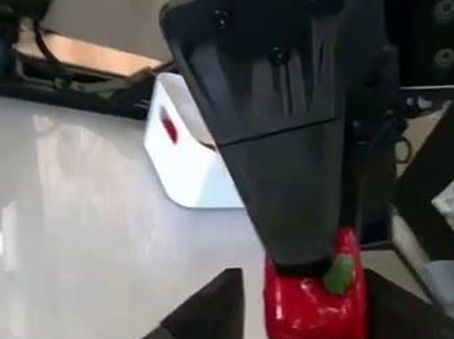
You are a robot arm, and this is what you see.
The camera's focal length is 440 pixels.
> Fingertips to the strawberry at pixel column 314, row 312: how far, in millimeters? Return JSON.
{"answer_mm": 18}
